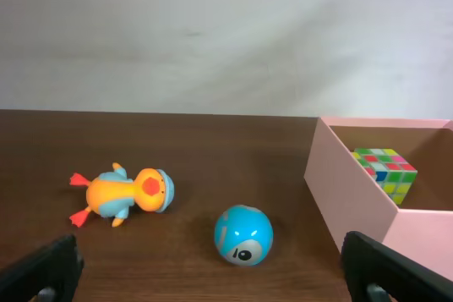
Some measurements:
- The gripper tips — how far from the multicoloured cube?
- 34.2 cm
- How far off is the orange-and-blue toy from the hand's fingertips?
- 24.5 cm
